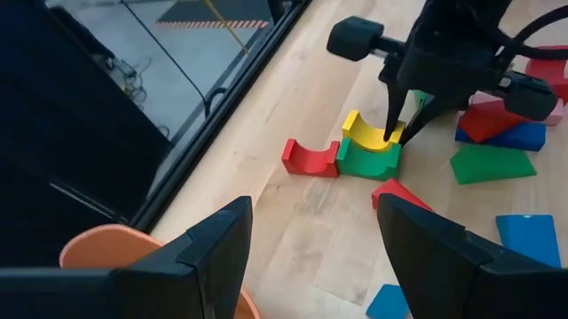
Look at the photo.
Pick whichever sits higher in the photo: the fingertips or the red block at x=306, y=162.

The red block at x=306, y=162

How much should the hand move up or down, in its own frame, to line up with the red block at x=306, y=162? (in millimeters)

57 mm down

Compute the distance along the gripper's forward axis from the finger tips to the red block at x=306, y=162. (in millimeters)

Approximately 211 mm

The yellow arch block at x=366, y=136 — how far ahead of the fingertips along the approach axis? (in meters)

Approximately 0.212 m

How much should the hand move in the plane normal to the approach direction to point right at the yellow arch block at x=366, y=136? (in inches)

3.0 in to the right; 1.0 in down

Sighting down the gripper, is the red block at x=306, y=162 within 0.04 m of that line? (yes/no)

No

